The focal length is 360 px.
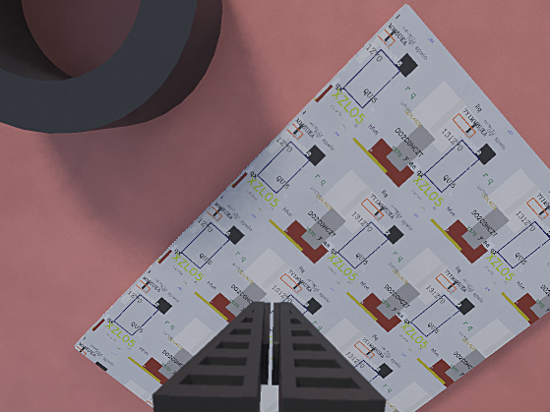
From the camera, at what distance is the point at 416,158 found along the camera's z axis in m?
0.175

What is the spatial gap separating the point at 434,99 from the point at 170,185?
0.450 ft

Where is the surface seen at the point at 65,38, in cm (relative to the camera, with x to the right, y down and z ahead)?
(-10.1, -8.1, 17.5)

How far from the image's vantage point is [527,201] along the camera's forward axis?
18.0cm

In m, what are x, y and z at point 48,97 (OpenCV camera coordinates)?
(-0.084, -0.040, 0.136)

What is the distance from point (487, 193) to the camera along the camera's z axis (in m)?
0.179

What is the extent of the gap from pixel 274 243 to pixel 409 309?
82 mm

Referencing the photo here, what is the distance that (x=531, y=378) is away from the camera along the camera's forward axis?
0.219 meters

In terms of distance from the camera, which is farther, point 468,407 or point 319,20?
point 468,407

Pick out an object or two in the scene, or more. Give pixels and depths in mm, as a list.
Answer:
- book (368,235): 186 mm

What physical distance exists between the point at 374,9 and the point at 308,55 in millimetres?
36

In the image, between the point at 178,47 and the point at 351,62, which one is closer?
the point at 178,47

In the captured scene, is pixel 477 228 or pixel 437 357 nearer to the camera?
pixel 477 228

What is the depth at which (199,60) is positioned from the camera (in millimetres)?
156

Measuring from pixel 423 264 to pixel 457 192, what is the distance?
0.135ft

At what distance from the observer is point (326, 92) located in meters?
0.168

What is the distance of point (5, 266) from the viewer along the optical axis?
20.8 cm

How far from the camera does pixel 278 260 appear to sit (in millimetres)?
191
